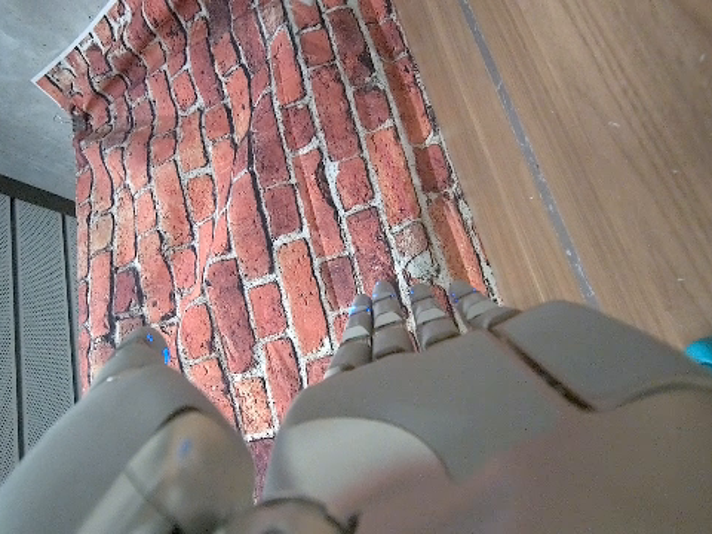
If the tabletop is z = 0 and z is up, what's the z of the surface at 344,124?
0.157 metres
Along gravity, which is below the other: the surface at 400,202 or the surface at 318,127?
the surface at 400,202
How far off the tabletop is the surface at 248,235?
0.377 metres
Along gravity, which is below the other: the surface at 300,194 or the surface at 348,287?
the surface at 348,287
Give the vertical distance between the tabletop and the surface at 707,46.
0.000 metres
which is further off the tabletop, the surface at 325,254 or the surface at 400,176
the surface at 325,254
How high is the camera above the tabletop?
0.132 metres
